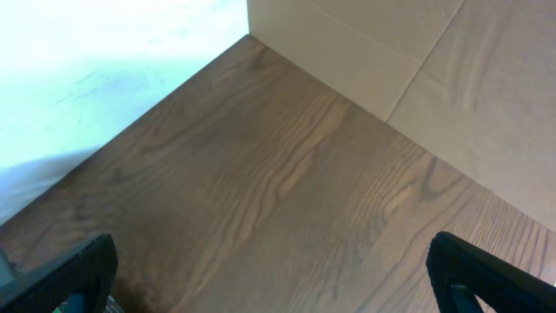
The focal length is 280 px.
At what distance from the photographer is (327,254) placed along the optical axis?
49.9cm

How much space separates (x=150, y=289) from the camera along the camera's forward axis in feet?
1.547

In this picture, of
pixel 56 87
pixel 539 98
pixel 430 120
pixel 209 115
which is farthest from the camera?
pixel 209 115

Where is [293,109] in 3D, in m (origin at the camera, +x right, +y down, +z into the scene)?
(0.040, -0.103, 0.633)

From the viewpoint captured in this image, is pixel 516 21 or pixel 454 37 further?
pixel 454 37

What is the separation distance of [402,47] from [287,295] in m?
0.449

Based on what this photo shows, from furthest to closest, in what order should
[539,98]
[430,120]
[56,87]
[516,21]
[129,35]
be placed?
[430,120] → [129,35] → [56,87] → [539,98] → [516,21]

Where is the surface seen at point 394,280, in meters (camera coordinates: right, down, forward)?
(0.205, 0.215, 0.481)

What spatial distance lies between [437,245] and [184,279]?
479 mm

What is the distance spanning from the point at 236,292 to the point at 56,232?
13.77 inches

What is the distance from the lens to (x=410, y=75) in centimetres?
48.0

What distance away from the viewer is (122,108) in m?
0.570

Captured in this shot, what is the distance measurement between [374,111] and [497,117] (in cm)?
22.6

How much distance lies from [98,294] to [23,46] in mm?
449

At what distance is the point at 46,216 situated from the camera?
0.525 metres

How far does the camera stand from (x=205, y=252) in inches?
19.64

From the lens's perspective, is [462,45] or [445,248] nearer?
[445,248]

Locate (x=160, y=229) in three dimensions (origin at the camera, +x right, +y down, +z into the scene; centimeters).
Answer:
(-21.2, 13.7, 51.5)

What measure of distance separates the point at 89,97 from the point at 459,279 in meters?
0.584

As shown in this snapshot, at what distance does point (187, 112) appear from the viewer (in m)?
0.627

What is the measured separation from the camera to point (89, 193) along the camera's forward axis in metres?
0.544

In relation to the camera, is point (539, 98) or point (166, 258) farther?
point (166, 258)

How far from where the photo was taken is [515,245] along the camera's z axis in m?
0.506
